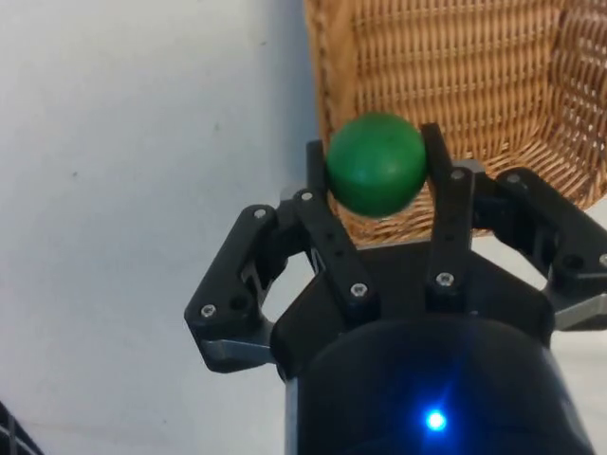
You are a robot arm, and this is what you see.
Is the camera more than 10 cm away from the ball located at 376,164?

yes

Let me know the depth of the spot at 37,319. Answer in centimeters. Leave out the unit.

53.5

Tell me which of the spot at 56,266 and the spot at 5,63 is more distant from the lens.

spot at 56,266

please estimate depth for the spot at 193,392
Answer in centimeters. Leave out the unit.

61.6

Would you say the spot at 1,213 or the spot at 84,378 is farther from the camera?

spot at 84,378

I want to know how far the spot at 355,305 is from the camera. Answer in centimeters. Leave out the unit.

13.1

